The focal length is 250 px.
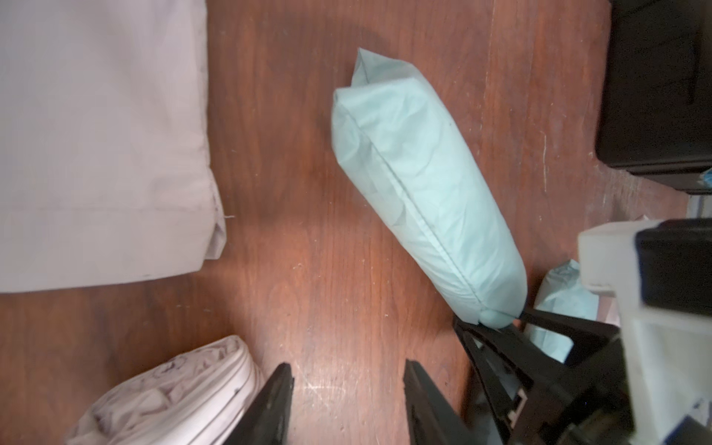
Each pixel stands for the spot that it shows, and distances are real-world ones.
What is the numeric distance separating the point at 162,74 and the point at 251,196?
0.187 feet

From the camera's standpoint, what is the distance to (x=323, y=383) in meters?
0.159

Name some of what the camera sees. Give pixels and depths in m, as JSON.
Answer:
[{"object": "mint sleeve", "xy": [424, 192], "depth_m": 0.126}]

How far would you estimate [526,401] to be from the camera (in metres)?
0.132

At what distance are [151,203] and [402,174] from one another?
107 millimetres

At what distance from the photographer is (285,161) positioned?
0.447ft

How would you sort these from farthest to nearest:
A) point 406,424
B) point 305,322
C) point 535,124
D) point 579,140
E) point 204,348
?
point 579,140
point 535,124
point 406,424
point 305,322
point 204,348

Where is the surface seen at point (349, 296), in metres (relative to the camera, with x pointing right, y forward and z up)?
(-0.001, 0.162, -0.041)

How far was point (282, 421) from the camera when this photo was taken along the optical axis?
8.1 cm

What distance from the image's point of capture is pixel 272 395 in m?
0.076

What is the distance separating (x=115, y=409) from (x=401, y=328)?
0.506 feet

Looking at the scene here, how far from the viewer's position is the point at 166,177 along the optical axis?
0.099 metres

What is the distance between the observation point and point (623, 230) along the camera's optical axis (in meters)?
0.112

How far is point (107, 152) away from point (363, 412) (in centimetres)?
19.5

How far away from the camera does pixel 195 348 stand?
12.6cm

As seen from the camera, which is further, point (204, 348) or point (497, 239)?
point (497, 239)

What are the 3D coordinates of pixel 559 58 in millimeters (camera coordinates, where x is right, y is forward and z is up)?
(203, 241, 155)

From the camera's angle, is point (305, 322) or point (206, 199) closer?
point (206, 199)
